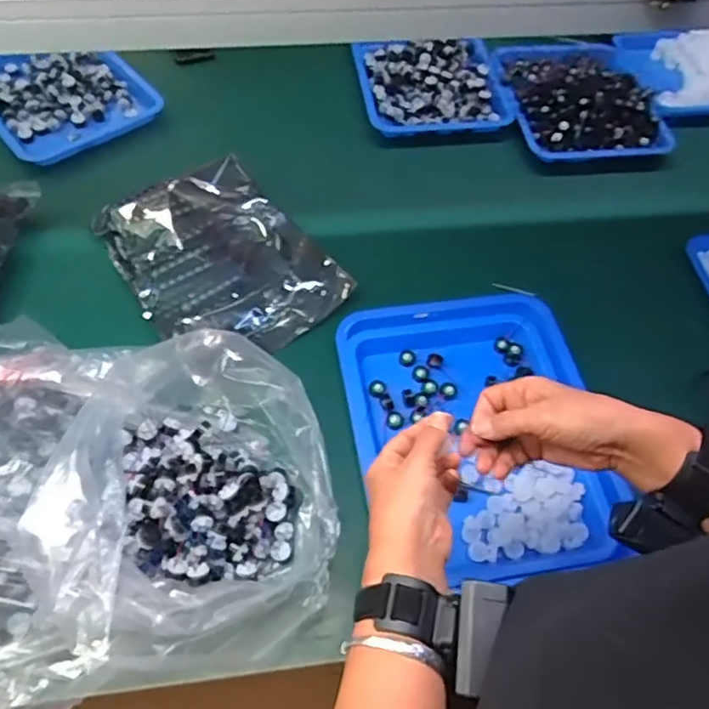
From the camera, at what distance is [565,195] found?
1016 mm

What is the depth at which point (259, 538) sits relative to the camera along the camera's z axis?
2.188 ft

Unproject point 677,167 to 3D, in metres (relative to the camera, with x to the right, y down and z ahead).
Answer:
(0.555, -0.321, 1.055)

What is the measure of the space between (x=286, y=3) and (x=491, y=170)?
1.952 feet

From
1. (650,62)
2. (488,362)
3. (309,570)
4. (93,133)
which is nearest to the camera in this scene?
(309,570)

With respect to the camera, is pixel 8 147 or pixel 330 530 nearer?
pixel 330 530

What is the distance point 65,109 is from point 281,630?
0.924 meters

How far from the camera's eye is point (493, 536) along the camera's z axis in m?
0.699

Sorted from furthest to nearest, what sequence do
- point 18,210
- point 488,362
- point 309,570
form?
point 18,210
point 488,362
point 309,570

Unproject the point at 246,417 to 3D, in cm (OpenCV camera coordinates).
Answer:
(-13.4, 7.9, 76.3)

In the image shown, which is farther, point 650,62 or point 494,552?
point 650,62

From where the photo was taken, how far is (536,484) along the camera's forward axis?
71.6cm

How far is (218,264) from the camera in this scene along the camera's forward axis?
879 mm

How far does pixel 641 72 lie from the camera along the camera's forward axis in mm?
1108

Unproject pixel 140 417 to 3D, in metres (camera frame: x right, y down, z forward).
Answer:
(-0.243, 0.072, 0.697)

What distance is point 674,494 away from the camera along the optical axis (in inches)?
17.99

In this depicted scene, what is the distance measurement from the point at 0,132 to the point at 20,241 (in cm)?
21.5

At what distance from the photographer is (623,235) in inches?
40.27

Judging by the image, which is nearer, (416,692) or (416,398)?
(416,692)

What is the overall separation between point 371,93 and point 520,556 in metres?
0.795

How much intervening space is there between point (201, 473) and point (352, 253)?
18.37 inches

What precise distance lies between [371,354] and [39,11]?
1.665 ft

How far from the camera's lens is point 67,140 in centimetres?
99.6
